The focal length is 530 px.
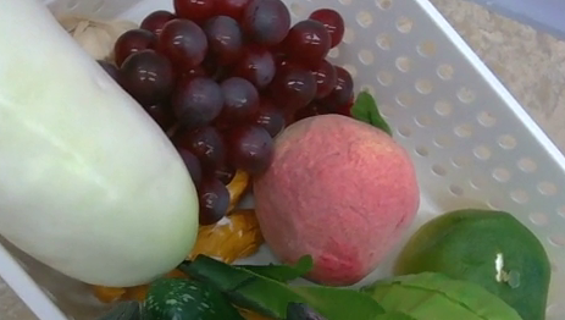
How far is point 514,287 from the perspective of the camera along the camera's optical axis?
0.26 m

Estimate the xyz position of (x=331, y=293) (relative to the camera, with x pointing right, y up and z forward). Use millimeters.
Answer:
(15, -42, 166)

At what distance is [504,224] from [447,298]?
8.1 cm

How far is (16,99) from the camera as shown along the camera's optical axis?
0.443ft

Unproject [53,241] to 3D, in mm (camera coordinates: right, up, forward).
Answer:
(-64, -23, 140)

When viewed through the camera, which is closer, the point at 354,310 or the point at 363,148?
the point at 354,310

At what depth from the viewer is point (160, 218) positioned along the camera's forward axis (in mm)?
153

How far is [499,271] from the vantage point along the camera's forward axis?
254mm

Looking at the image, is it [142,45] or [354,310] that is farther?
[142,45]

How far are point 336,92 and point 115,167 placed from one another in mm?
141

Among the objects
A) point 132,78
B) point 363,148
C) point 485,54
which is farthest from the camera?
point 485,54

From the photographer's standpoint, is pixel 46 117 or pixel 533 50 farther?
pixel 533 50

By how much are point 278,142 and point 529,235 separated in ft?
0.44

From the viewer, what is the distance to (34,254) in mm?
147

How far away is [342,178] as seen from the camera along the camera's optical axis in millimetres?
219

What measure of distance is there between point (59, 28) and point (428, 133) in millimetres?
194

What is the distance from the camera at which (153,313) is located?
0.15 m

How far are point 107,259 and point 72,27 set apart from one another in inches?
4.85

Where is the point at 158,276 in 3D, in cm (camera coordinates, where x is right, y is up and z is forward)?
(-3.9, -3.6, 16.0)

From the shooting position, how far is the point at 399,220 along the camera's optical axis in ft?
0.76

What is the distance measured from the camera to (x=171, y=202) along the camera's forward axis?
0.513 ft

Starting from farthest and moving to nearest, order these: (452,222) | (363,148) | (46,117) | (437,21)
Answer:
(452,222) → (437,21) → (363,148) → (46,117)

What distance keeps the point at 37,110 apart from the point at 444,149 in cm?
20.9
